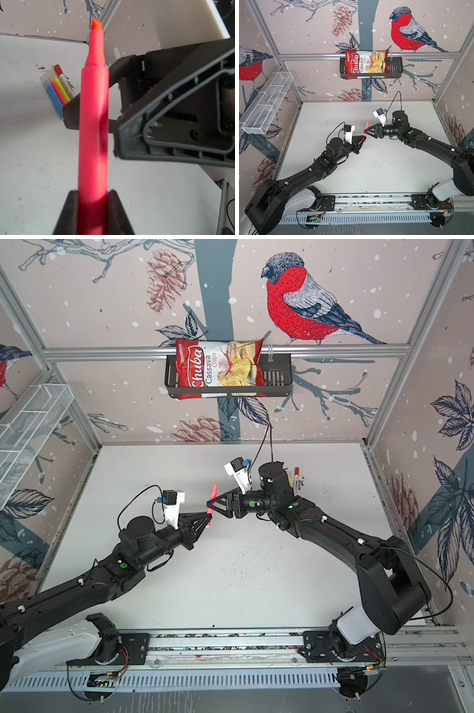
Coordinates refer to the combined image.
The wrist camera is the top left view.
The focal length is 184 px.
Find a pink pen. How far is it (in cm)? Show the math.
Pixel: (93, 118)
Edges: (79, 139), (107, 140)
Size in pixels = sqrt((107 - 79)**2 + (140 - 139)**2) = 28 px
Physical size ~ 1.4 cm
Distance = focal length * physical size / size in pixels = 184 * 1.4 / 28 = 9.2 cm
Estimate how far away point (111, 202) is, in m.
0.081
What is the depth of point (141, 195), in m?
0.389
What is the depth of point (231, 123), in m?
0.098
